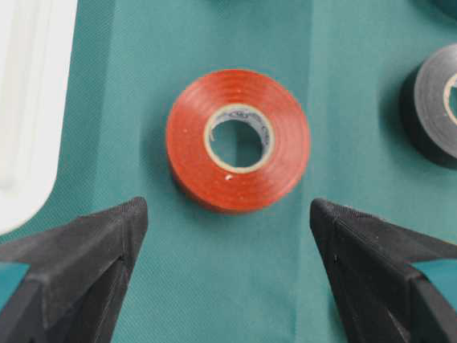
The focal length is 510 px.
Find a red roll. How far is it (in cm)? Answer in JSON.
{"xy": [280, 144], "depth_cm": 26.4}
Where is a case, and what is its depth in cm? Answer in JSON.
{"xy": [15, 120], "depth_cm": 26.1}
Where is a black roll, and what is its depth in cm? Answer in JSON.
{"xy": [429, 112], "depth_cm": 28.0}
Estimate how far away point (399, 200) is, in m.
0.286
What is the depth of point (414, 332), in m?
0.092
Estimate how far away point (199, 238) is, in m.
0.265
